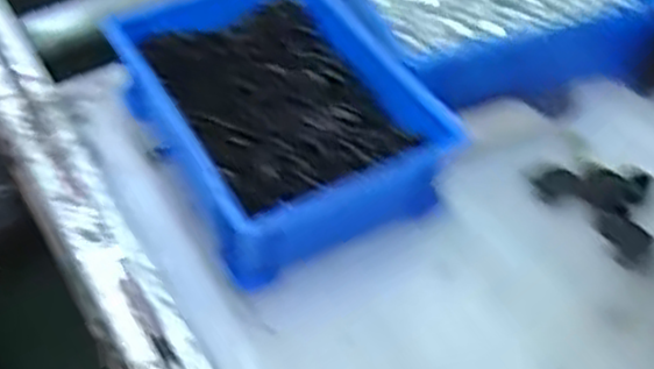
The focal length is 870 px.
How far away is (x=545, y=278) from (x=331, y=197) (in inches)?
5.38

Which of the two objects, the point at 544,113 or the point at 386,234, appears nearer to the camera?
the point at 386,234

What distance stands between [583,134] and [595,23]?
0.070 meters

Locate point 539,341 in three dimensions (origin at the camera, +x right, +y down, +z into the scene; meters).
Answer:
(0.110, 0.083, 0.488)

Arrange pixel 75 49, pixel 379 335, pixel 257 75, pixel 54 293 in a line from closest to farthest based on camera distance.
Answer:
1. pixel 379 335
2. pixel 257 75
3. pixel 75 49
4. pixel 54 293

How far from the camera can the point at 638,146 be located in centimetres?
57.7

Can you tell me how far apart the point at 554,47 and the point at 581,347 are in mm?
193

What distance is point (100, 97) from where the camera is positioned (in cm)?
58.2

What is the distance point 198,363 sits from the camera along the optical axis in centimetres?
46.1

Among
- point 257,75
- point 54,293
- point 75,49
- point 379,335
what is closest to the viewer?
point 379,335

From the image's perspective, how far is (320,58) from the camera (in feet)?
1.860

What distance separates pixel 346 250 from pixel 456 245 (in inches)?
2.52

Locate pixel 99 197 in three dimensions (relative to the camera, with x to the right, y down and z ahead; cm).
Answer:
(-14.2, 0.8, 52.9)

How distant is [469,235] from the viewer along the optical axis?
0.531m

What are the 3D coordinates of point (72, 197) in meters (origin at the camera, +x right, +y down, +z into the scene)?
(-0.158, 0.008, 0.524)

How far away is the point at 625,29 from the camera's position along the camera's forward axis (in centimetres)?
59.0

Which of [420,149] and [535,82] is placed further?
[535,82]

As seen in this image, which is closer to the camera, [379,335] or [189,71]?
[379,335]

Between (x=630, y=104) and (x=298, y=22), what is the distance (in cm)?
22.3

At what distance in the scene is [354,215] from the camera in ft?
1.639

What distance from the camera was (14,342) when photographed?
136.0 cm

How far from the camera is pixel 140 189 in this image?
54.0 centimetres

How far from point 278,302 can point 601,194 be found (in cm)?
20.8
